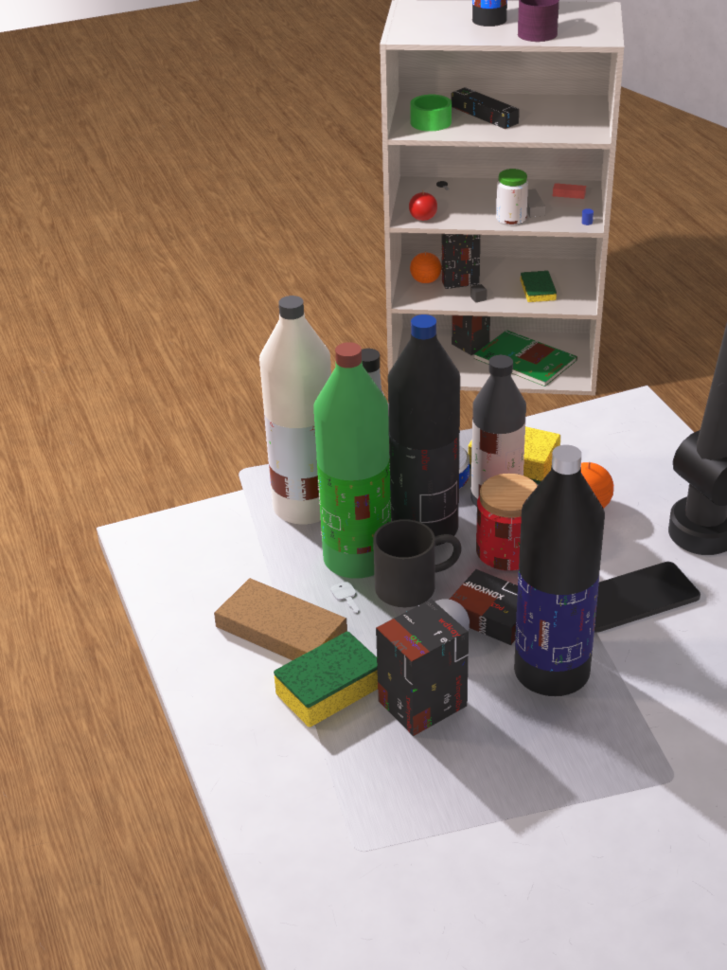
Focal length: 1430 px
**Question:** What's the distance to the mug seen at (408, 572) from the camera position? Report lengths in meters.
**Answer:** I'd say 1.72 metres.

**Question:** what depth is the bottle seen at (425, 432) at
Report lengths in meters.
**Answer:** Looks like 1.73 metres.

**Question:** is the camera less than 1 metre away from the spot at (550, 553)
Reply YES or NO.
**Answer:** NO

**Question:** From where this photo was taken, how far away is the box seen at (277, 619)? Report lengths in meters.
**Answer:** Maybe 1.71 metres.

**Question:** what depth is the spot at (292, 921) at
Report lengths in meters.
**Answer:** Its depth is about 1.40 metres.

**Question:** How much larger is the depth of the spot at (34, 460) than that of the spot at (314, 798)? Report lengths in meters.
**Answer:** Around 1.87 metres deeper.

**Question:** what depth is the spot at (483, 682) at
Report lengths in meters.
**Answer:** About 1.65 metres.

